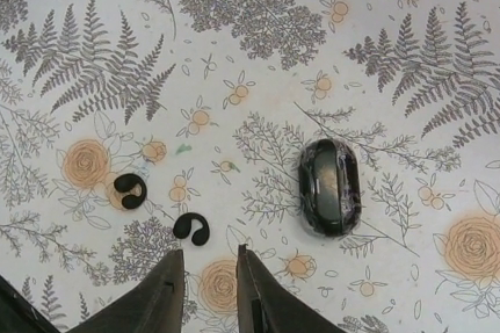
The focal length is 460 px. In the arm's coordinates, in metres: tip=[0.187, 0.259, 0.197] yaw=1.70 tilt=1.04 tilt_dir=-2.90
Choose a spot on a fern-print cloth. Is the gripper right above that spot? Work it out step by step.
Fern-print cloth: pixel (31, 60)
Going straight down, the gripper lands at: (264, 269)
Offset right in the picture ~ -0.193 m
Offset up in the picture ~ 0.174 m
Picture right, in the arm's axes = (cos(yaw), sin(yaw)) = (cos(1.70), sin(1.70)) = (-0.129, 0.992)
Picture up, in the arm's axes = (-sin(yaw), cos(yaw)) = (-0.992, -0.129)
Move = offset right * picture right + offset up * picture up = -0.193 * (-0.129, 0.992) + 0.174 * (-0.992, -0.129) = (-0.148, -0.214) m
New position = tip + move = (0.187, 0.259) + (-0.148, -0.214) = (0.039, 0.045) m
Distance to move = sqrt((-0.148)**2 + (-0.214)**2) = 0.260 m
Lined up (within 0.02 m)? 0.260 >= 0.02, so no
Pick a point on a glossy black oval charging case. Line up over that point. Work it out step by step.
Glossy black oval charging case: pixel (327, 163)
Going straight down, the gripper lands at: (264, 269)
Offset right in the picture ~ 0.045 m
Offset up in the picture ~ 0.069 m
Picture right, in the arm's axes = (cos(yaw), sin(yaw)) = (cos(1.70), sin(1.70)) = (-0.129, 0.992)
Picture up, in the arm's axes = (-sin(yaw), cos(yaw)) = (-0.992, -0.129)
Move = offset right * picture right + offset up * picture up = 0.045 * (-0.129, 0.992) + 0.069 * (-0.992, -0.129) = (-0.074, 0.036) m
New position = tip + move = (0.187, 0.259) + (-0.074, 0.036) = (0.113, 0.295) m
Distance to move = sqrt((-0.074)**2 + 0.036**2) = 0.082 m
Lined up before the move (within 0.02 m)? 0.082 >= 0.02, so no
